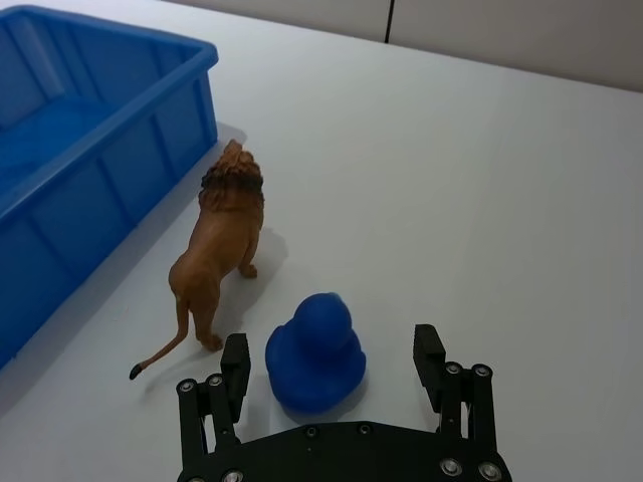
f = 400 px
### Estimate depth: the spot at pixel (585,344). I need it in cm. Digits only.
21.0

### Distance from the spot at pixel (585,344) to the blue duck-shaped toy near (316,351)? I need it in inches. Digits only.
6.0

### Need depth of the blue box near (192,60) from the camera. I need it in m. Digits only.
0.255

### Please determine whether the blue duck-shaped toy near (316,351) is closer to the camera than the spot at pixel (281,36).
Yes.

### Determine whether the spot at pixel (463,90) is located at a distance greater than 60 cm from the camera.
No.

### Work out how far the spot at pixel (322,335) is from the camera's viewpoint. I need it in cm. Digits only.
15.9

